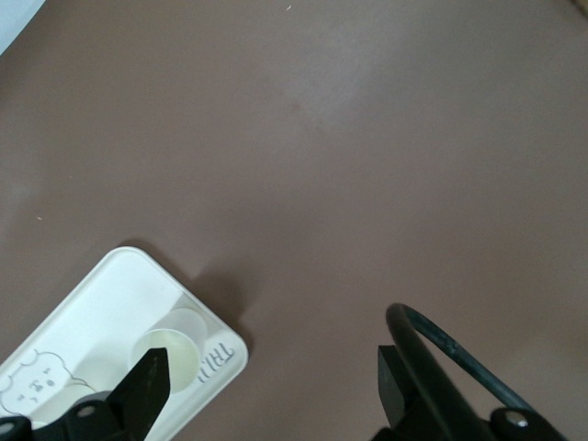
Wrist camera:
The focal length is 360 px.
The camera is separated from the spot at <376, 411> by 48.4 centimeters.
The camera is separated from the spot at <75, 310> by 44.3 centimeters.
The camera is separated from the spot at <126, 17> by 39.4 centimeters.
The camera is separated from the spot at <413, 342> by 11.6 centimeters.
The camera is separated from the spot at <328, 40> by 40.7 centimeters.
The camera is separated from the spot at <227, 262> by 44.4 centimeters.
